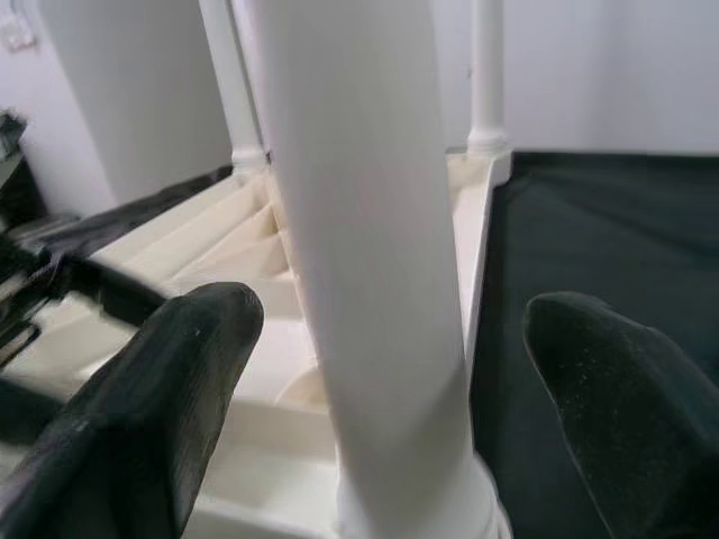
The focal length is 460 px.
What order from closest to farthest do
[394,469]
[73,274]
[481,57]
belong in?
1. [394,469]
2. [73,274]
3. [481,57]

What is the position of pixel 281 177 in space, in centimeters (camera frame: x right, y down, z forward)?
(-1.2, -1.4, 7.3)

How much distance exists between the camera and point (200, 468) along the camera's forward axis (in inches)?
2.92

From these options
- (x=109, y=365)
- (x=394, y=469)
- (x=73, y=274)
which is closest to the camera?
(x=109, y=365)

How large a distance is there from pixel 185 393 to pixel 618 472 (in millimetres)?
65

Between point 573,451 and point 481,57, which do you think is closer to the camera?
point 573,451

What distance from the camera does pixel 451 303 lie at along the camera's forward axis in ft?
0.265

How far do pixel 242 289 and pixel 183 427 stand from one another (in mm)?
41

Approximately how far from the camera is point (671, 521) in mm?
60

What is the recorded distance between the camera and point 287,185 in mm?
72

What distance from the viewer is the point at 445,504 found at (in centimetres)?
10.4

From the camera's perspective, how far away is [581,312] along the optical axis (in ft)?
0.273

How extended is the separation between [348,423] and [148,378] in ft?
0.137

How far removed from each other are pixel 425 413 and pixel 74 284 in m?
0.187

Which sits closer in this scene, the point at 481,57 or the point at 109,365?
the point at 109,365

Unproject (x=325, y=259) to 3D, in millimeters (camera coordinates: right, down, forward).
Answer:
(-5, 0, 73)

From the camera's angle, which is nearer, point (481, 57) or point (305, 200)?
point (305, 200)

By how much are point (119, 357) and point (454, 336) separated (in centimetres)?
5.4

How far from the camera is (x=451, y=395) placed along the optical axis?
8.4 cm

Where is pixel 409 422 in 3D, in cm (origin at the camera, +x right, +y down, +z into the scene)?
(1.0, 3.1, 8.8)

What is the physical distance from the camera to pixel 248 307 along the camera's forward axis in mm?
97

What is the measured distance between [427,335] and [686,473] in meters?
0.040

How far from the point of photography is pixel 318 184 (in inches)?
2.73
